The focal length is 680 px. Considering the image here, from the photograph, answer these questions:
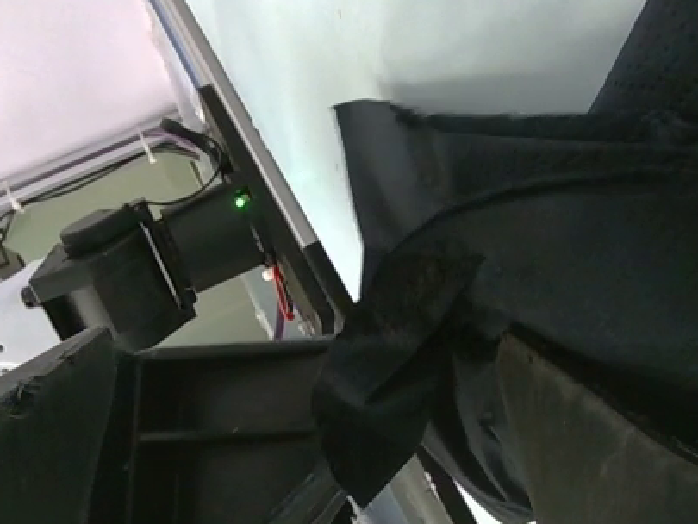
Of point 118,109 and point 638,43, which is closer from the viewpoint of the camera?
point 638,43

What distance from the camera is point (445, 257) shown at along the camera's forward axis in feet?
0.471

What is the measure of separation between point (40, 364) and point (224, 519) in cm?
7.8

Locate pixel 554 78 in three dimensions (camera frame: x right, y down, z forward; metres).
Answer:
(0.035, -0.031, 0.117)

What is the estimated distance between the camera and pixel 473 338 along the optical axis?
0.156 meters

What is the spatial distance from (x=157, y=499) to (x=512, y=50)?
138 millimetres

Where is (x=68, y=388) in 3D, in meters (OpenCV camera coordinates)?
(-0.050, 0.023, 0.117)

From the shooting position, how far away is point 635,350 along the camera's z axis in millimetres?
101

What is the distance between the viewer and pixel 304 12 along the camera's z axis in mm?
227

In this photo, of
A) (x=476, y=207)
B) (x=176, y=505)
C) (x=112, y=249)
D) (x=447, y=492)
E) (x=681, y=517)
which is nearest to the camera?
(x=681, y=517)

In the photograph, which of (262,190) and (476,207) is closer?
(476,207)

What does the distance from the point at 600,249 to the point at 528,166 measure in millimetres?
20

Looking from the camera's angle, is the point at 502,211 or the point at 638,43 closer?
the point at 638,43

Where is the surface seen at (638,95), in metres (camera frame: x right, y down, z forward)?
(0.036, -0.021, 0.085)

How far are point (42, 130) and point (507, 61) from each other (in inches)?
27.58

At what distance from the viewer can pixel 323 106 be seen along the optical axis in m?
0.250

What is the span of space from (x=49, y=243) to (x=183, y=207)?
0.434m

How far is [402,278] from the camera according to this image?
6.23 inches

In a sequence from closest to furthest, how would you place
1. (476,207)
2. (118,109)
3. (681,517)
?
(681,517) → (476,207) → (118,109)

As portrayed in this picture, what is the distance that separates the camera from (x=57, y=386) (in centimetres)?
11.3

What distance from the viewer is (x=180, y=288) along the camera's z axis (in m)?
0.427

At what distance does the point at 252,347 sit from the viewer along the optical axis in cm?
19.0

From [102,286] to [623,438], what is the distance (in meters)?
0.349
